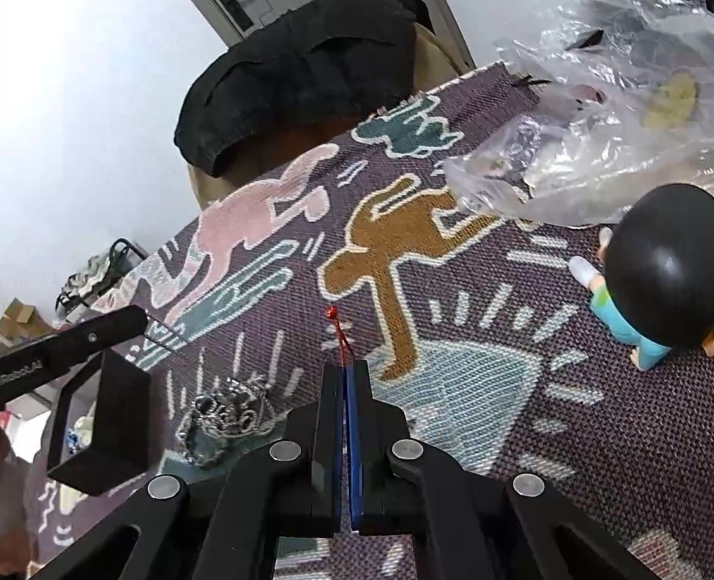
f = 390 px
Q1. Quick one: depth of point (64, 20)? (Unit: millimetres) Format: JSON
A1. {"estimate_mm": 981}

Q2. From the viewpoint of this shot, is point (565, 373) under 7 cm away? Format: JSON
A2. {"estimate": false}

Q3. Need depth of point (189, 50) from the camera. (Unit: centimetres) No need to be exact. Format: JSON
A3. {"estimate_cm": 127}

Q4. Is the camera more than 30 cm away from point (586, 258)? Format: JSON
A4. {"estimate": false}

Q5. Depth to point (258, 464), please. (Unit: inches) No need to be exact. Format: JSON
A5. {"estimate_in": 3}

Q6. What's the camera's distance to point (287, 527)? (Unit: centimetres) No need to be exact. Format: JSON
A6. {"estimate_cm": 7}

